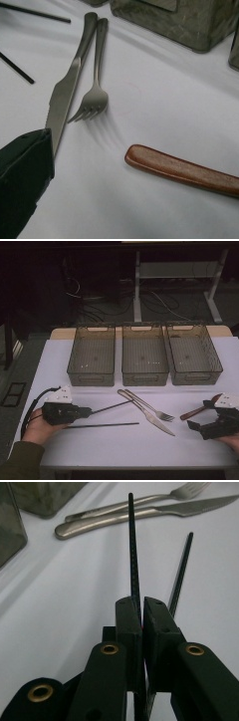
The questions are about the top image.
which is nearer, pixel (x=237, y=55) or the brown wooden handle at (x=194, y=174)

The brown wooden handle at (x=194, y=174)

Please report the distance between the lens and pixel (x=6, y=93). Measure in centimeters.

Around 21.7 centimeters

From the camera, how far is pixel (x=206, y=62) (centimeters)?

Around 19.7 centimeters

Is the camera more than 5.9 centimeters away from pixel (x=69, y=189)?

Yes

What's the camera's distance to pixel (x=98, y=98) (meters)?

Around 0.188 meters

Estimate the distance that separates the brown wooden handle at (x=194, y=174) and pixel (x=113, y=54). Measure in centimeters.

Around 15.3 centimeters

